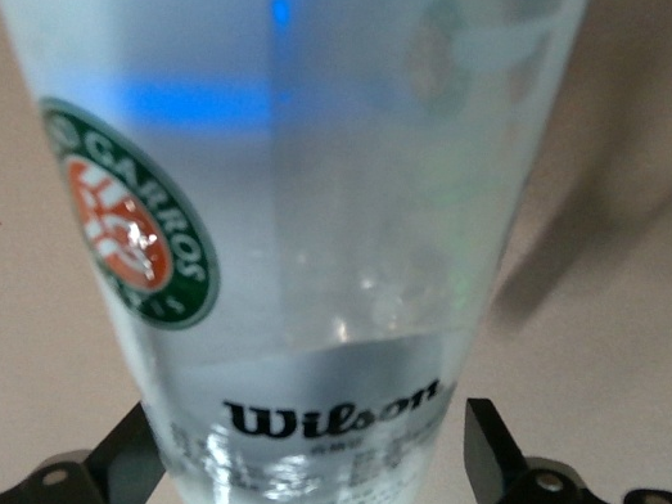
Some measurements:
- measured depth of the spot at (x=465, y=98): 10.3 cm
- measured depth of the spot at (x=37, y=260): 17.8 cm
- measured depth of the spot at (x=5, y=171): 15.3 cm
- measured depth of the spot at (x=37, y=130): 14.0 cm
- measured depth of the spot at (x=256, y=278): 10.3 cm
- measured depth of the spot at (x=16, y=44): 11.9 cm
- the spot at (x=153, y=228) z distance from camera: 10.2 cm
